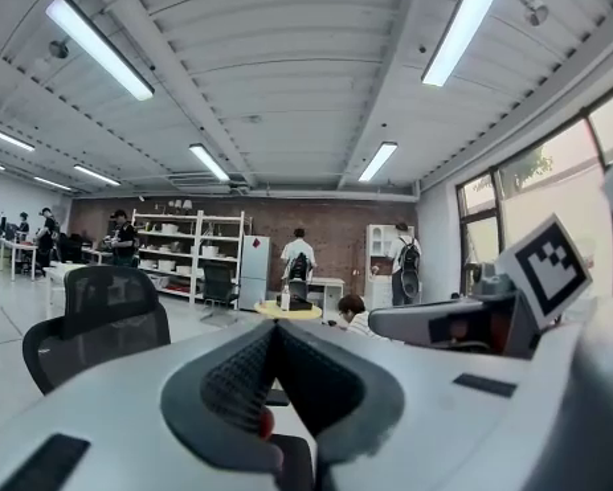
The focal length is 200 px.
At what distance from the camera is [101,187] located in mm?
3762

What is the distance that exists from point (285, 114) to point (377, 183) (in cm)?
307.8

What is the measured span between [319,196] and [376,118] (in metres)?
2.460

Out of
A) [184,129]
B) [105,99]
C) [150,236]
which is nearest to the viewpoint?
[105,99]

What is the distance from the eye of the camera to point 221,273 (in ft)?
9.887

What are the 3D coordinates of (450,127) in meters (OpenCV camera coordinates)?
(2.070, -1.551, 2.275)

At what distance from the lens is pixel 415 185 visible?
14.540 feet

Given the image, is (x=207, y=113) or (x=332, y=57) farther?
(x=207, y=113)

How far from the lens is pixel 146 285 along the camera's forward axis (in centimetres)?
54.3

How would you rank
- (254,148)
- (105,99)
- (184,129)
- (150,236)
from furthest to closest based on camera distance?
(150,236) > (254,148) > (184,129) > (105,99)

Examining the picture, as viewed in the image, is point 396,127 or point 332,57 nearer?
point 332,57

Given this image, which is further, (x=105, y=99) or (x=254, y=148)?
(x=254, y=148)

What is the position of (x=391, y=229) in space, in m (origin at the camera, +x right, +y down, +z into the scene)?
(1.916, -0.334, 4.464)

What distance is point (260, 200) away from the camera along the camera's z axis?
4.594 meters

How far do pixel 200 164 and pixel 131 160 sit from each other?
158.4cm

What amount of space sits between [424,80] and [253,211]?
4058mm

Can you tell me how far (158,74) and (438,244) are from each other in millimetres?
5353

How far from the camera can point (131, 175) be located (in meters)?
3.674

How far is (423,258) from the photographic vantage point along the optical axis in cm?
454.8

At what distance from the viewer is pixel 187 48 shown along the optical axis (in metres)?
1.085

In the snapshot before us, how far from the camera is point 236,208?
4.552 metres

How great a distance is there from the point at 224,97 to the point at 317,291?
3.774 metres

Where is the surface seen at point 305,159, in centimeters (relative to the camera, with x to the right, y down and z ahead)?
(0.7, -156.8, 347.2)
